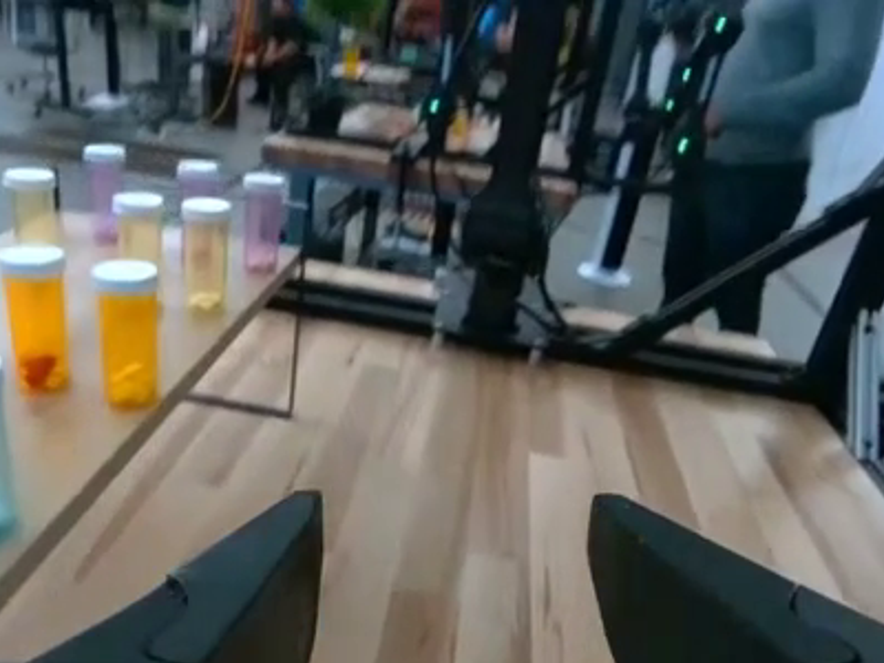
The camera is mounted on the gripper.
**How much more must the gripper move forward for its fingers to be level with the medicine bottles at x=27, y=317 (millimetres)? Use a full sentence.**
Moving straight along its axis, the tool tip reaches the level of the medicine bottles at x=27, y=317 after 192 mm.

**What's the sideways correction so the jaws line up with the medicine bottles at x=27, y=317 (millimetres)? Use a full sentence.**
The side offset from the fingertips to the medicine bottles at x=27, y=317 works out to 167 mm left.

